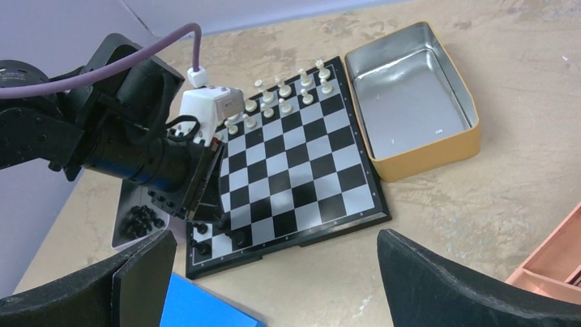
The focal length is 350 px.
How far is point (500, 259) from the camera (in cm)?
33.2
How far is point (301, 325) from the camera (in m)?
0.392
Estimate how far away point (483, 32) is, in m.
0.454
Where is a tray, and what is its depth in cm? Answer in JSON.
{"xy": [416, 113], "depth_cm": 44.2}
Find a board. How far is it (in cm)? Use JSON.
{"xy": [301, 194], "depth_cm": 45.0}
